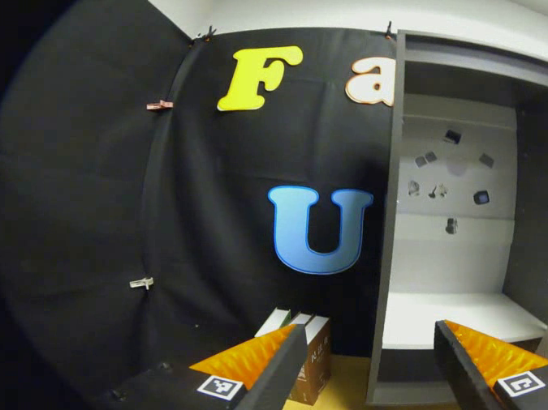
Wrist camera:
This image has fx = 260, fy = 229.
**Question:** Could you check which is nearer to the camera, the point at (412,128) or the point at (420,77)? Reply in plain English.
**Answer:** Going with the point at (420,77).

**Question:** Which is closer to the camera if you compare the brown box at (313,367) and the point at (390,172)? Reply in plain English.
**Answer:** The point at (390,172), by the look of it.

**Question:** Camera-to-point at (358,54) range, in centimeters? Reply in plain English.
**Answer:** The depth is 72.2 centimetres.

